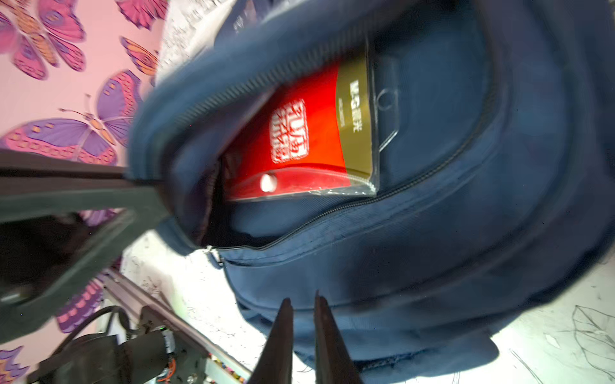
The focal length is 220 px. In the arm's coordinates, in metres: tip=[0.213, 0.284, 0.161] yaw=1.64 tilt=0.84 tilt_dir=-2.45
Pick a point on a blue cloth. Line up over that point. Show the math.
Blue cloth: at (432, 233)
Where the gripper would land: (335, 290)
Offset right in the image ~ 0.052 m
Offset up in the image ~ 0.031 m
Image right, in the arm's axes = (cos(yaw), sin(yaw)) = (cos(1.64), sin(1.64)) = (-0.069, 0.998)
Image up, in the arm's axes = (-sin(yaw), cos(yaw)) = (-0.998, -0.069)
Move = offset right * image right + offset up * image up = 0.052 * (-0.069, 0.998) + 0.031 * (-0.998, -0.069) = (-0.035, 0.050) m
Target = tip + move = (0.213, 0.284) + (-0.035, 0.050) = (0.178, 0.334) m
Distance to move = sqrt((-0.035)**2 + 0.050**2) = 0.061 m
Lined up before moving (within 0.02 m)? 0.061 >= 0.02, so no
